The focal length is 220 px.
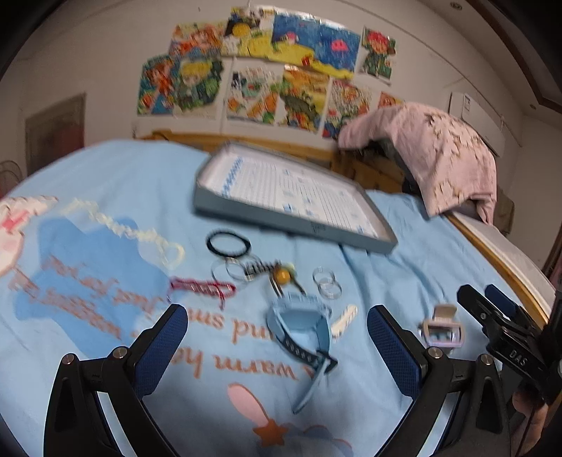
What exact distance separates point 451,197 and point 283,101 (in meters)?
0.94

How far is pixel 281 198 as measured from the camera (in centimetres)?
37.8

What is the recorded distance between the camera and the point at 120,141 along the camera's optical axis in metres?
0.35

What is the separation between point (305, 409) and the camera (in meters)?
0.13

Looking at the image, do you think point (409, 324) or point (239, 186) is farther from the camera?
point (239, 186)

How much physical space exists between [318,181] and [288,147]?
0.69 m

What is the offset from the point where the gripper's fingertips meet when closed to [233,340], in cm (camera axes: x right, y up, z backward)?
(-3.8, -4.5, -3.6)

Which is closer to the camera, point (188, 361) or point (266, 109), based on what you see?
point (188, 361)

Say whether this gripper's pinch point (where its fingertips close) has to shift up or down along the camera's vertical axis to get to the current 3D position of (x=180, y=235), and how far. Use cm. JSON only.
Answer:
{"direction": "up", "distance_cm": 4.8}

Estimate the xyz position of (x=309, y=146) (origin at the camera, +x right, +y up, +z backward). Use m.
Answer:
(0.175, 0.559, -1.129)

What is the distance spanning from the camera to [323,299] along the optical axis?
0.24 m

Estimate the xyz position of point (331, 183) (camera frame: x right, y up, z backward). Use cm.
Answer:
(13.2, 15.2, -51.4)

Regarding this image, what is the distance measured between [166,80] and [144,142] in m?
0.90

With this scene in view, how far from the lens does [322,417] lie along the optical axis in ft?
0.39

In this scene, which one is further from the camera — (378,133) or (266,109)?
(266,109)

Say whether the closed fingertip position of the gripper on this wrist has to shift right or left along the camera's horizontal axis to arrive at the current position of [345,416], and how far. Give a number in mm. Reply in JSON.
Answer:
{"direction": "right", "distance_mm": 51}

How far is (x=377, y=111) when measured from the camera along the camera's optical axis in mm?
716

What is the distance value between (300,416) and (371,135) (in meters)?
0.93

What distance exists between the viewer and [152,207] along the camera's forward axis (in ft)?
0.87

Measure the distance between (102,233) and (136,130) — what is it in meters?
1.18

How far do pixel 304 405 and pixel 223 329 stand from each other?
0.09m

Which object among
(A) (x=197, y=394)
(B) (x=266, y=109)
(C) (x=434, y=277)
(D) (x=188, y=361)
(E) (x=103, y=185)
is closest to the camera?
(A) (x=197, y=394)

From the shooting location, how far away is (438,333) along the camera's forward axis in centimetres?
18.7

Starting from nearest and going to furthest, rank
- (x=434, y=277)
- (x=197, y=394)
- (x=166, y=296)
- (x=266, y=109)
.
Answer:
(x=197, y=394)
(x=166, y=296)
(x=434, y=277)
(x=266, y=109)

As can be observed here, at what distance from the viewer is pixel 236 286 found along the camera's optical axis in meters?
0.23

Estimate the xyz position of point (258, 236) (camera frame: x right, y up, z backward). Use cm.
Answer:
(-2.8, 1.2, -31.0)

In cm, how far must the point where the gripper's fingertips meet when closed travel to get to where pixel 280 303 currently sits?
6.3
